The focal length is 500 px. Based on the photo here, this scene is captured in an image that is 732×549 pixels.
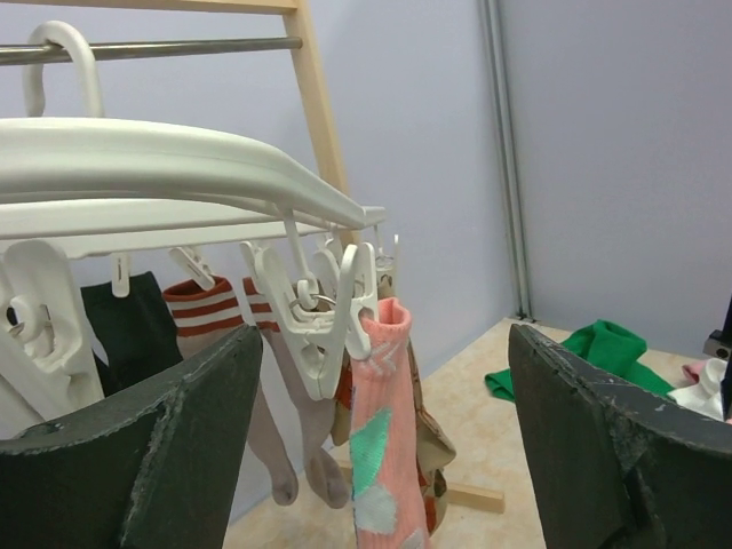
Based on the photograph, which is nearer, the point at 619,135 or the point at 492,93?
the point at 619,135

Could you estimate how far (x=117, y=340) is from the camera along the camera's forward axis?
0.49 meters

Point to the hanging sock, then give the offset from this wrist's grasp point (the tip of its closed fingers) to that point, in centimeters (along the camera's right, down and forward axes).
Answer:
(395, 435), offset (1.0, 6.5, 10.8)

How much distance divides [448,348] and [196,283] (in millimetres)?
592

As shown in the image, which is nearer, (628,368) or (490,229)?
(628,368)

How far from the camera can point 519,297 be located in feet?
3.57

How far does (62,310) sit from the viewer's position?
0.12 metres

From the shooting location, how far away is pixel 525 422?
0.425 ft

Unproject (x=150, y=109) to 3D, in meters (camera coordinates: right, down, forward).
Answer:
(-0.250, -0.192, 0.579)

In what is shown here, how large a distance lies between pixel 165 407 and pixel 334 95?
704mm

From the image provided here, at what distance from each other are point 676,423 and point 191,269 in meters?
0.46

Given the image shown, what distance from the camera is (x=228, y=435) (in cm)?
11.9

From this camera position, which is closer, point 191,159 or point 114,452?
point 114,452

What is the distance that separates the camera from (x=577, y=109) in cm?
85.7

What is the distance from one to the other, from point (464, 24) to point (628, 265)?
1.748ft

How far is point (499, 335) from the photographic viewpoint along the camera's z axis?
99.1 cm

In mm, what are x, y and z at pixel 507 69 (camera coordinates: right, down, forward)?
(269, -390, 925)

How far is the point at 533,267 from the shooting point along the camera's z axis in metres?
1.05
